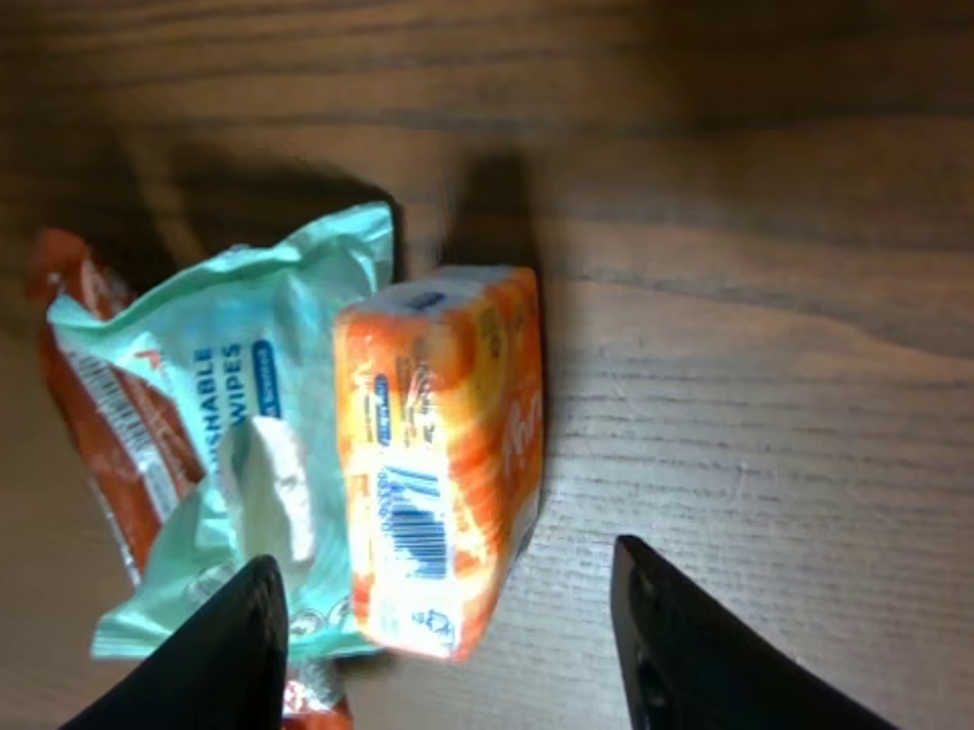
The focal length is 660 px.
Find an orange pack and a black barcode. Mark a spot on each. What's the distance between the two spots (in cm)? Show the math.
Orange pack: pixel (439, 343), depth: about 11.5 cm
Black barcode: pixel (410, 507), depth: about 12.2 cm
Gap across the image: about 3.1 cm
Depth gap = 12.2 - 11.5 = 0.7 cm
Distance = sqrt(gap across the image^2 + depth gap^2) = sqrt(3.1^2 + 0.7^2) = 3.2 cm
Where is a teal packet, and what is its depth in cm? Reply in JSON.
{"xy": [222, 335], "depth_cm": 14.6}
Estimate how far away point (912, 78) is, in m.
0.121
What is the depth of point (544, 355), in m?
0.162
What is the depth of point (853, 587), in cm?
15.3
